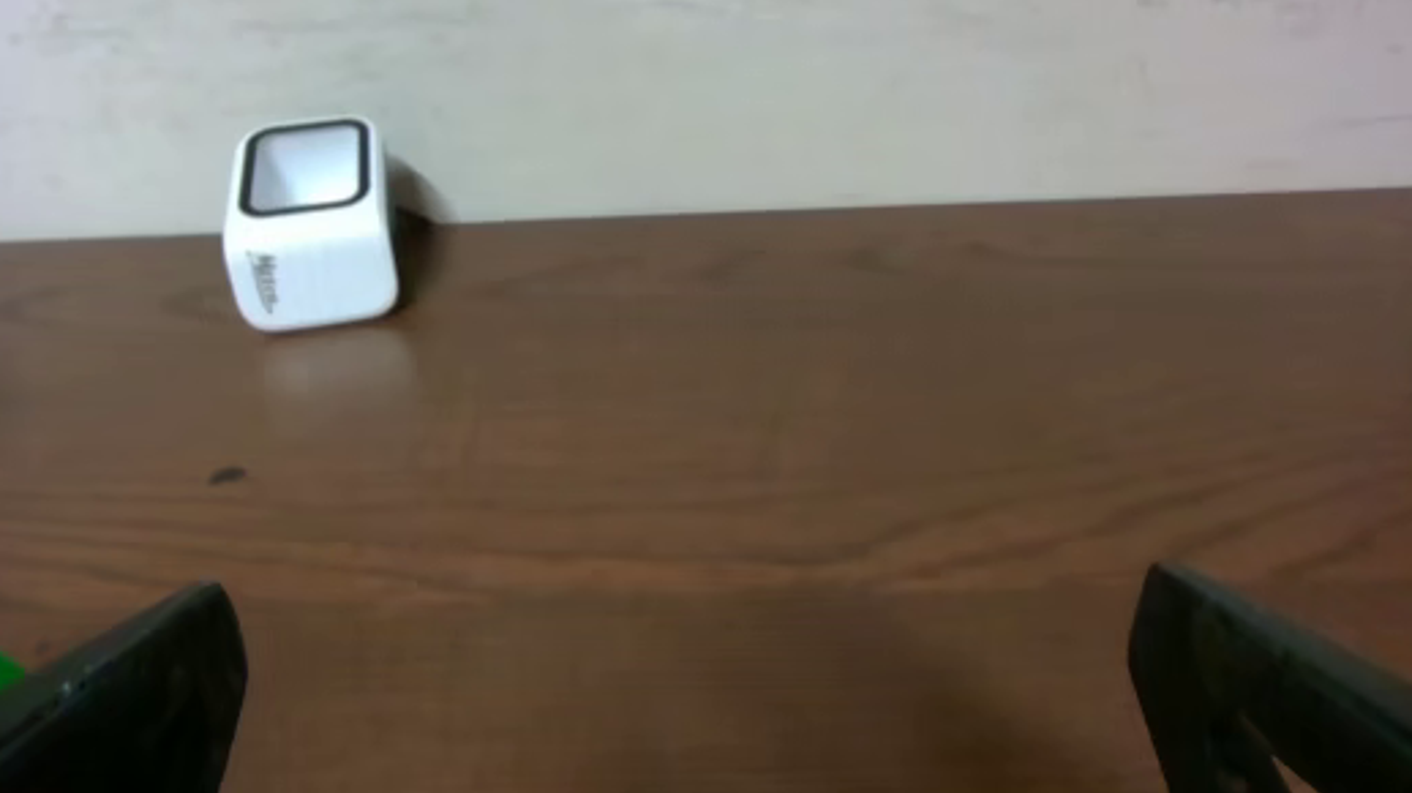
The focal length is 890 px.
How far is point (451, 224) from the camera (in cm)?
61.4
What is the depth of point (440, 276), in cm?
54.8
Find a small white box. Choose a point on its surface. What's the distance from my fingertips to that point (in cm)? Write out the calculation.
Where the fingertips would meet: at (669, 656), depth ≈ 9.5 cm
Small white box: at (312, 211), depth ≈ 47.5 cm
Forward = object depth - fingertip depth = 47.5 - 9.5 = 38.0 cm
Right of the fingertips ≈ -19.3 cm
Down from the fingertips ≈ -10.0 cm
Total distance = √(forward² + right² + down²) = √(38.0² + (-19.3)² + (-10.0)²) = 43.8 cm
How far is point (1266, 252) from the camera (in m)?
0.517
